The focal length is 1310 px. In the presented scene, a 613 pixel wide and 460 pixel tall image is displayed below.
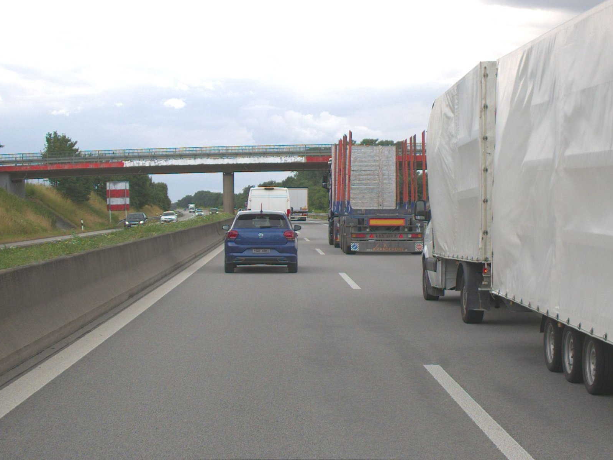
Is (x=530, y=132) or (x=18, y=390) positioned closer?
(x=18, y=390)

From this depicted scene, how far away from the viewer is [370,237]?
40.4m

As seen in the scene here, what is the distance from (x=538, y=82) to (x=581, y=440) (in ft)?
14.5

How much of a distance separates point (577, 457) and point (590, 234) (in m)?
2.88

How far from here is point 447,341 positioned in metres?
15.0

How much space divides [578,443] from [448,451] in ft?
3.06

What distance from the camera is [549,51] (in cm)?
1190

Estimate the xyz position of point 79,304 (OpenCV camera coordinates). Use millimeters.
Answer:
(-2834, 926, 16324)

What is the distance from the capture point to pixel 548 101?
39.0 ft

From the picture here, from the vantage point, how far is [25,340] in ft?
41.7

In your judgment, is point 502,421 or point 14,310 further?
point 14,310

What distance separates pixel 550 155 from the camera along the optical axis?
38.9ft

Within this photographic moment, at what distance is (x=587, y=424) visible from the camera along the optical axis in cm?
936

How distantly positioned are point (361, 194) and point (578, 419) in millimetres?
31147

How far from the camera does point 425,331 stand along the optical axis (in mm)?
16273

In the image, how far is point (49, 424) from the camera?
9.24m

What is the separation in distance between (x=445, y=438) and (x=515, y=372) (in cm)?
358

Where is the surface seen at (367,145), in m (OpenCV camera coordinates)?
(2.33, -3.22, 50.45)

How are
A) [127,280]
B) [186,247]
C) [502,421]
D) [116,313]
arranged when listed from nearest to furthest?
[502,421]
[116,313]
[127,280]
[186,247]

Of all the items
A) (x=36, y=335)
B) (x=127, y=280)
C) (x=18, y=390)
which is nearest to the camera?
(x=18, y=390)

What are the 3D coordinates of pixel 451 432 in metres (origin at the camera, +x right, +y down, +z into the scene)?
(0.99, 1.37, 8.95)

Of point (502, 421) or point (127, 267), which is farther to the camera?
point (127, 267)

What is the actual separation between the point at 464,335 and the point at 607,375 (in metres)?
5.42
